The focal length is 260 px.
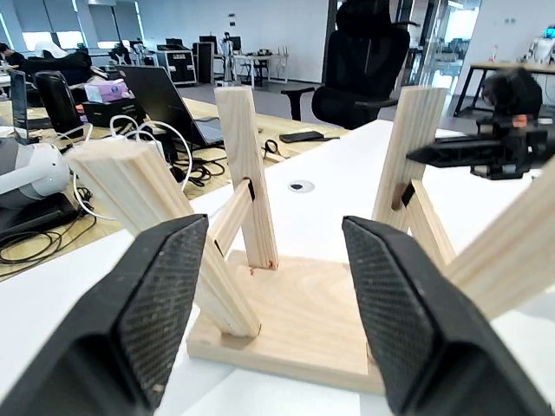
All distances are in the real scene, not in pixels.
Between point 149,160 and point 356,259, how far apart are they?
0.094 meters

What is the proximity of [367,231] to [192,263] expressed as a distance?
0.057m

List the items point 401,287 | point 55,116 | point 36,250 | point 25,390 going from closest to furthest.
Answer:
point 25,390
point 401,287
point 36,250
point 55,116

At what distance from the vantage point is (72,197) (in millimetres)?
524

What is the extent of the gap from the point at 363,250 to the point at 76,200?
0.605m

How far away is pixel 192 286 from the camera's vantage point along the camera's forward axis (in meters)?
0.087

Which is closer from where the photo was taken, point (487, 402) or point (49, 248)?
point (487, 402)

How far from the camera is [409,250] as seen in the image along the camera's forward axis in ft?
0.218

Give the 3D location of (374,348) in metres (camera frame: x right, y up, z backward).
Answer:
(0.028, -0.039, -0.076)

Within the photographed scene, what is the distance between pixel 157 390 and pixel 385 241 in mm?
69

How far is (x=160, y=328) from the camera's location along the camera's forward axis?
0.065 m

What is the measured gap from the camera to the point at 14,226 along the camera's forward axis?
43.3 centimetres

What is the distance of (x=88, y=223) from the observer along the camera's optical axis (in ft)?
1.574

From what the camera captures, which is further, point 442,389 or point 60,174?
point 60,174

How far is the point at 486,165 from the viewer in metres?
0.250

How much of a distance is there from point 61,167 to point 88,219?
10.3 cm

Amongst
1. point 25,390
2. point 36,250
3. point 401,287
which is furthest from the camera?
point 36,250

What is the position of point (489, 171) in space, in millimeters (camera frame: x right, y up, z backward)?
(204, 42, -252)

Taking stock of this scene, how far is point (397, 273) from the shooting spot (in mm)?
61

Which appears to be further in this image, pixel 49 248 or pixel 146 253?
pixel 49 248

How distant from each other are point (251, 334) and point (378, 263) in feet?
0.637

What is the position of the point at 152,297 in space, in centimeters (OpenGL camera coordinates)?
(-2.8, -1.9, -6.0)

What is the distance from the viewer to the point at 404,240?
71 millimetres
